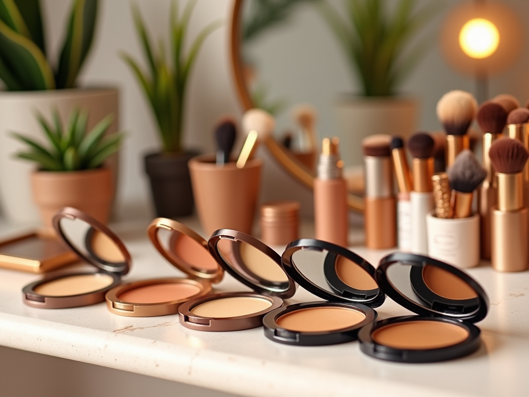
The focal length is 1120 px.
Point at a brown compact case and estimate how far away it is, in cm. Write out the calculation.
Position in the image: (169, 288)
Edge pixels: (120, 315), (204, 240)
Apparent size = √((204 − 120)² + (315 − 240)²) = 113 px
Real size ≈ 8.5 cm
Depth = focal length × real size / apparent size = 1120 × 8.5 / 113 = 84.2 cm
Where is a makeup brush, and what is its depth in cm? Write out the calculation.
Position in the image: (487, 190)
Edge pixels: (483, 258), (492, 102)
Apparent size = √((492 − 483)² + (258 − 102)²) = 156 px
Real size ≈ 12.1 cm
Depth = focal length × real size / apparent size = 1120 × 12.1 / 156 = 86.9 cm
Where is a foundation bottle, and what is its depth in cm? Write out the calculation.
Position in the image: (330, 197)
Edge pixels: (328, 138), (333, 243)
Apparent size = √((333 − 328)² + (243 − 138)²) = 105 px
Real size ≈ 8.8 cm
Depth = focal length × real size / apparent size = 1120 × 8.8 / 105 = 93.9 cm
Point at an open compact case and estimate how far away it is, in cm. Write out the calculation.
Position in the image: (432, 307)
Edge pixels: (359, 338), (483, 289)
Apparent size = √((483 − 359)² + (338 − 289)²) = 133 px
Real size ≈ 8.6 cm
Depth = focal length × real size / apparent size = 1120 × 8.6 / 133 = 72.4 cm
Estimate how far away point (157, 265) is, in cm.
92.3
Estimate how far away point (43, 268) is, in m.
0.909
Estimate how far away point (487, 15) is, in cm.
92.6
